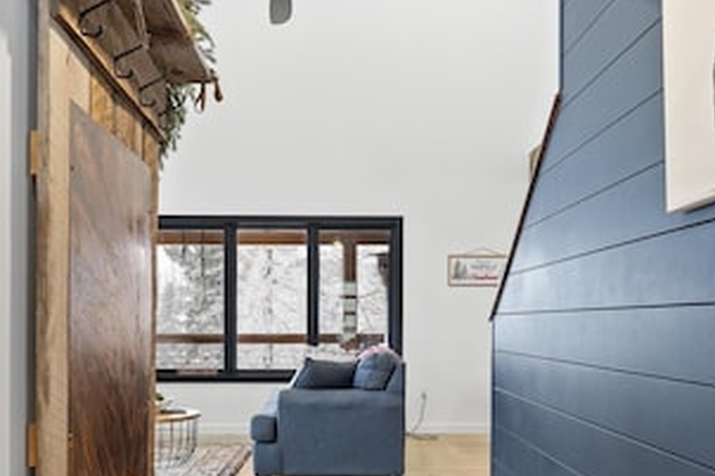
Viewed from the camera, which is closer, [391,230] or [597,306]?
[597,306]

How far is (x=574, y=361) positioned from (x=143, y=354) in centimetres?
147

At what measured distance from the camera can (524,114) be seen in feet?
25.6

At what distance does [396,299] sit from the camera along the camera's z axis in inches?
298

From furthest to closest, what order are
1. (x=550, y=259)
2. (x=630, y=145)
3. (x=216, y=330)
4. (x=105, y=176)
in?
1. (x=216, y=330)
2. (x=550, y=259)
3. (x=630, y=145)
4. (x=105, y=176)

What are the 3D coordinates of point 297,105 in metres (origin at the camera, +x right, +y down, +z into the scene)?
(-0.61, -1.29, 7.69)

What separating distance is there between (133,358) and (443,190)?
19.4 feet

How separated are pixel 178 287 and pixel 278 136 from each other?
181 cm

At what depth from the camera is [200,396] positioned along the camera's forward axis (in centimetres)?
731

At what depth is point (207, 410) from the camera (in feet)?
23.9

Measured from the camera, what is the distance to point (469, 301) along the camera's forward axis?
24.8ft

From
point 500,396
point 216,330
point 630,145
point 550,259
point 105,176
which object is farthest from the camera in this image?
point 216,330

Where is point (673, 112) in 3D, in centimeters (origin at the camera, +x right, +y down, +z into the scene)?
(78, -30, 194)

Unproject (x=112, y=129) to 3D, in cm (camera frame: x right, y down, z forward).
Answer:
(-61, -26, 189)

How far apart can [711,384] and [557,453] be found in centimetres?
117

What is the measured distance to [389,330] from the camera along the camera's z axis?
24.9 feet

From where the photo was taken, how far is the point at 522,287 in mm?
3369

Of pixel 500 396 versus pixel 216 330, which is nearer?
pixel 500 396

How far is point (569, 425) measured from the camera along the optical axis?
265 cm

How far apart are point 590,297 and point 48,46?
1792mm

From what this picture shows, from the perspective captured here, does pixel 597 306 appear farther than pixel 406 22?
No

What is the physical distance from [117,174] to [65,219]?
360 mm

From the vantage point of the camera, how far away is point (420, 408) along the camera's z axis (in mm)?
7366
